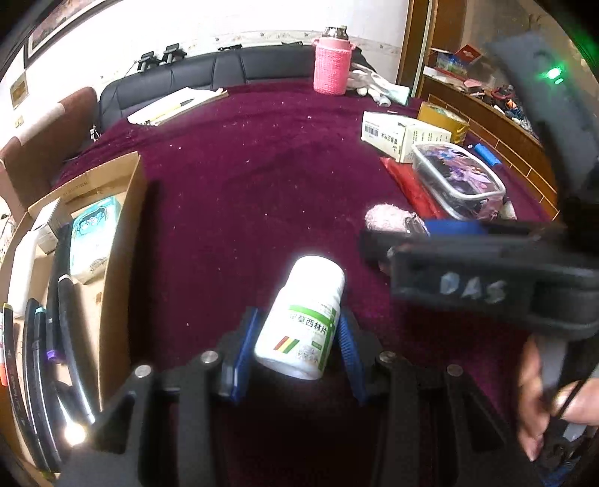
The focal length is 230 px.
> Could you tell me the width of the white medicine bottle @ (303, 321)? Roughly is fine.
32mm
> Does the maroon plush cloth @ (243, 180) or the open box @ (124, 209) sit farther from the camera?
The maroon plush cloth
